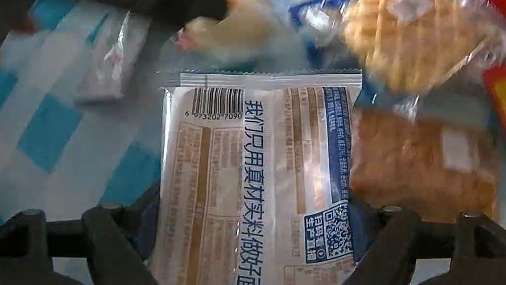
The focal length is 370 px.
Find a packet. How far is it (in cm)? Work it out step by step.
Position in the image: (255, 157)
Edges: (161, 180), (348, 188)
Span in the image = √((348 − 161)² + (188 − 180)²) = 187 px
Actual span ≈ 6.6 cm
Depth = focal length × actual span ÷ span in the image = 370 × 6.6 ÷ 187 = 13.1 cm
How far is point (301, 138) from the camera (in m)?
0.13
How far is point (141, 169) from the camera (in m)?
0.23
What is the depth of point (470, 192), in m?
0.16
